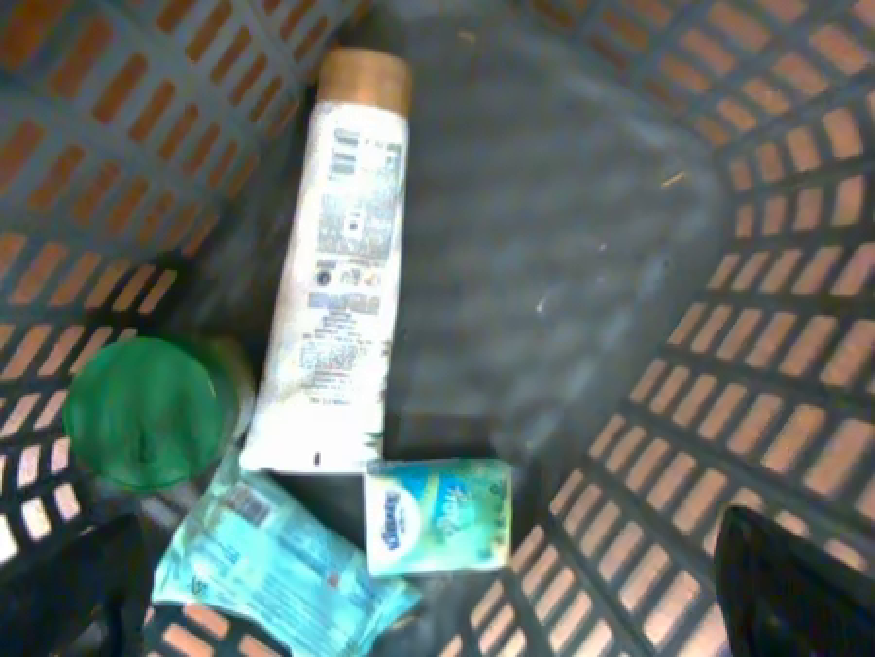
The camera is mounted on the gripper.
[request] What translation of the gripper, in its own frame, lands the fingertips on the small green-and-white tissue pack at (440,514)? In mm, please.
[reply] 2 mm right, 154 mm down and 173 mm forward
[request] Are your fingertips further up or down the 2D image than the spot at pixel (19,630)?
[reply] up
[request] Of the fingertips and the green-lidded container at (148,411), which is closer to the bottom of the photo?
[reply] the fingertips
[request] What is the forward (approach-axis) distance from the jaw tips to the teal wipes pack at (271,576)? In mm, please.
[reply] roughly 151 mm
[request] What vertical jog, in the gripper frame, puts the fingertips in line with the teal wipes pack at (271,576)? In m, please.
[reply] 0.174 m down
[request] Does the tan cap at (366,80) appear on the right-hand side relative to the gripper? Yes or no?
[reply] no
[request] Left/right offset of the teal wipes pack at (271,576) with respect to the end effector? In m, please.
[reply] 0.081 m left
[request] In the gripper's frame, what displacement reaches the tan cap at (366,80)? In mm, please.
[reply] 34 mm left, 44 mm up and 255 mm forward
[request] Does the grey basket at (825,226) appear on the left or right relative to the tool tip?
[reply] right
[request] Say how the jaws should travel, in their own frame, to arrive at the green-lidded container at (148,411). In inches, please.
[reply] 4.7 in left, 3.0 in down and 5.9 in forward
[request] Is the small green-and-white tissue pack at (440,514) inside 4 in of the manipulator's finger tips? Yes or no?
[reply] no
